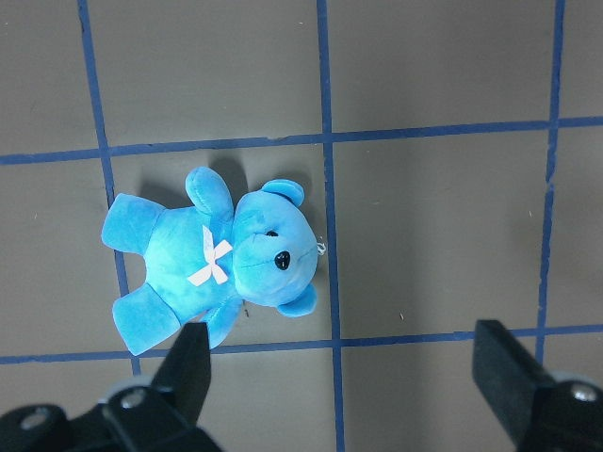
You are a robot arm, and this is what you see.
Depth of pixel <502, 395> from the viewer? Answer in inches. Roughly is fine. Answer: 5in
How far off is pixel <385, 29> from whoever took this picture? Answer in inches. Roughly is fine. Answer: 17in
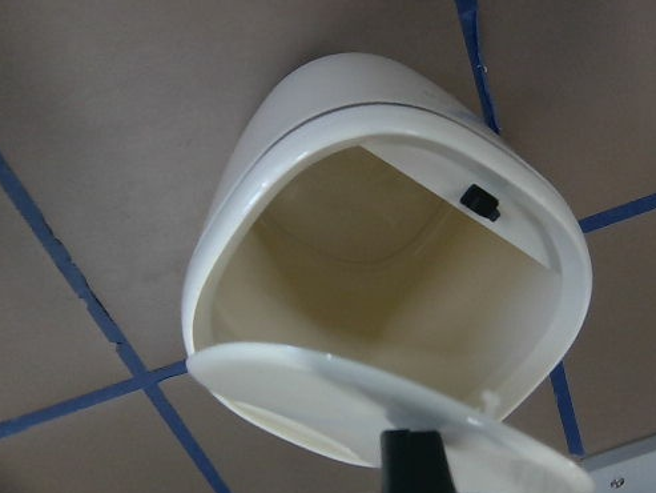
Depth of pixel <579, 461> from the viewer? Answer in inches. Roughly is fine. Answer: 17in
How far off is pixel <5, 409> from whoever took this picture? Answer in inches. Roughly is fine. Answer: 15in
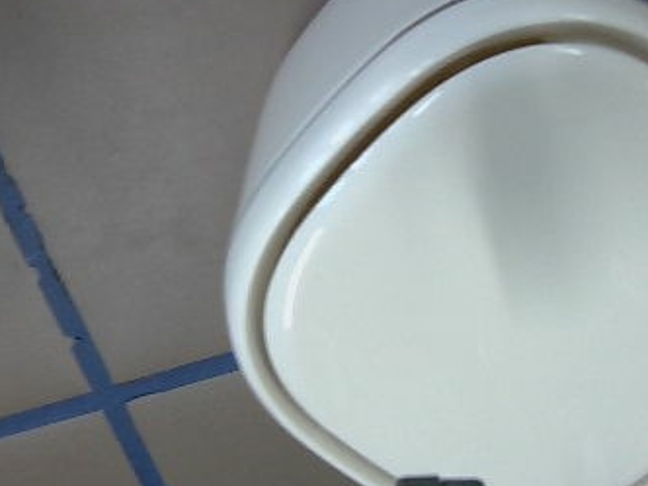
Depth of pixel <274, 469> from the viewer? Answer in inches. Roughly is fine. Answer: 16in
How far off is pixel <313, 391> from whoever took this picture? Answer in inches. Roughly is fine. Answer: 8in
